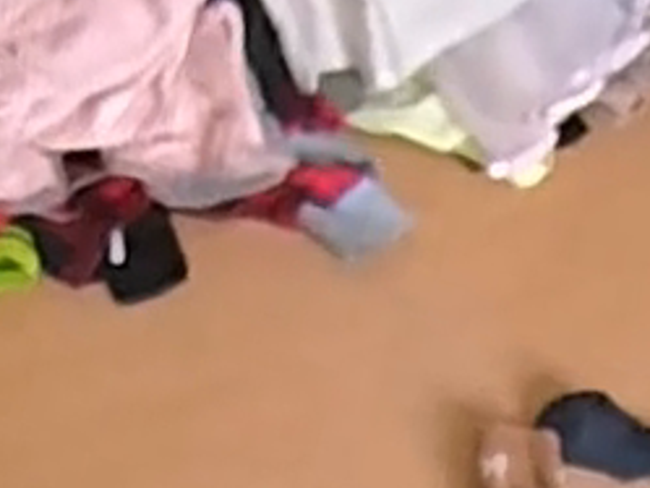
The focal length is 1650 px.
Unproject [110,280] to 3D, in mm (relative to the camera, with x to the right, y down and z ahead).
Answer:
(-143, 24, 1094)

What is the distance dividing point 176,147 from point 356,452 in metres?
0.242

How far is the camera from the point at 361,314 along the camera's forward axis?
1.100m

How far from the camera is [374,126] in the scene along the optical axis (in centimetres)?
117.6

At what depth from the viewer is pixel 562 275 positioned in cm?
113.5

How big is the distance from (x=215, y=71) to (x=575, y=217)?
0.270 m

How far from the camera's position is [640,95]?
1.220 m

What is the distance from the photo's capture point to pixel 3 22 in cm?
109.7

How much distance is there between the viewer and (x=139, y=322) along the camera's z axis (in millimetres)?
1085

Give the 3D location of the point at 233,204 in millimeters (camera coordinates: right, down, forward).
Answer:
(-62, -27, 1123)

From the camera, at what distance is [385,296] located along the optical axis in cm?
111.0

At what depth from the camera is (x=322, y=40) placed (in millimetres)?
1149

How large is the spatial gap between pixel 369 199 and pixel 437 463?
0.201m

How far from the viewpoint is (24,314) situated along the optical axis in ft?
3.516

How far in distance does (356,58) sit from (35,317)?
0.957 ft

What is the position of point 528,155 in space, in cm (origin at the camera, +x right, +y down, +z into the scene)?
(14.1, -6.2, 116.5)

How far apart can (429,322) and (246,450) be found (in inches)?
6.12

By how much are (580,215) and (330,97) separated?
0.632ft
